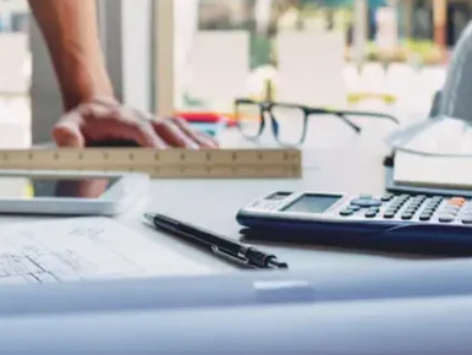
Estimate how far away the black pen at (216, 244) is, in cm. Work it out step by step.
Edge pixels: (145, 215), (285, 268)
True span across the line of sight ≈ 8.6 cm
Span in pixels = √((285 - 145)² + (268 - 215)²) = 150 px
Focal length ≈ 870 px
Depth = focal length · true span / span in pixels = 870 · 8.6 / 150 = 49.9 cm
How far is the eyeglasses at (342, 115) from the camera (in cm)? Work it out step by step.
Edge pixels: (233, 106), (398, 125)
True span across the line of sight ≈ 21.3 cm
Span in pixels = √((398 - 233)² + (125 - 106)²) = 166 px
Depth = focal length · true span / span in pixels = 870 · 21.3 / 166 = 111.6 cm
